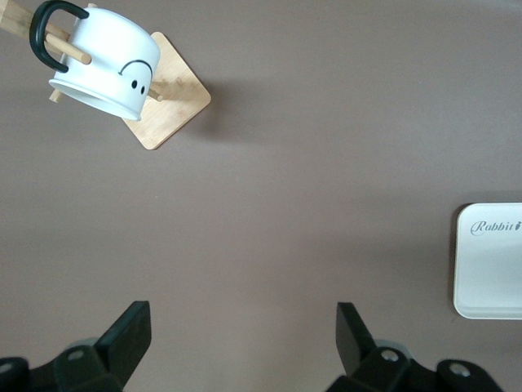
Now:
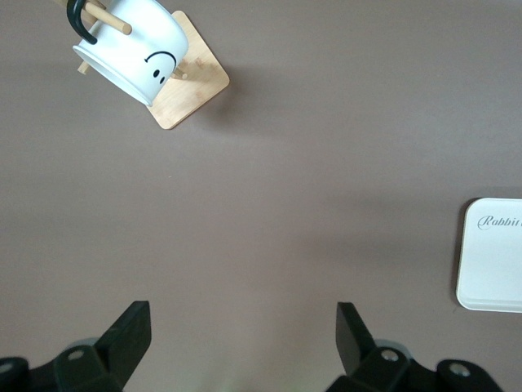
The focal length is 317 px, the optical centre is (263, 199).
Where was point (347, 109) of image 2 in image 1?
[331, 121]
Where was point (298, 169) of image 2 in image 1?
[284, 183]
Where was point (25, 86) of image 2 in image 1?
[8, 113]
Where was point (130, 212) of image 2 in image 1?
[119, 234]
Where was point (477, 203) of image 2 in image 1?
[469, 209]
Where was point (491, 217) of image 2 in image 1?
[484, 222]
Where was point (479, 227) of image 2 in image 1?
[472, 233]
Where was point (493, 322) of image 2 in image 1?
[494, 330]
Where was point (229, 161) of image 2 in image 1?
[215, 178]
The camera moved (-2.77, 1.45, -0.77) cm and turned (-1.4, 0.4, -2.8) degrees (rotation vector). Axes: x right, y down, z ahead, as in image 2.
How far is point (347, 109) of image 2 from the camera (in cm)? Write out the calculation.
Same point in image 1: (331, 121)
Lens distortion: small
Without the rotation = (331, 121) rotated by (1.4, -0.4, 2.8) degrees = (333, 116)
Disparity in x = 333 - 347 = -14 px
Pixels from centre = 333 - 263 = 70 px
Depth = (focal length * move right - pixels from centre * move ahead) / disparity = (317 * (-2.77) - 70 * (-0.77)) / (-14) = (-878.09 - (-53.9)) / (-14) = -824.19 / (-14) = 58.9 cm
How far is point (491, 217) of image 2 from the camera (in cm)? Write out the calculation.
Same point in image 1: (484, 222)
Lens distortion: small
Without the rotation = (484, 222) rotated by (1.4, -0.4, 2.8) degrees = (479, 225)
Disparity in x = 479 - 491 = -12 px
Pixels from centre = 479 - 263 = 216 px
Depth = (focal length * move right - pixels from centre * move ahead) / disparity = (317 * (-2.77) - 216 * (-0.77)) / (-12) = (-878.09 - (-166.32)) / (-12) = -711.77 / (-12) = 59.3 cm
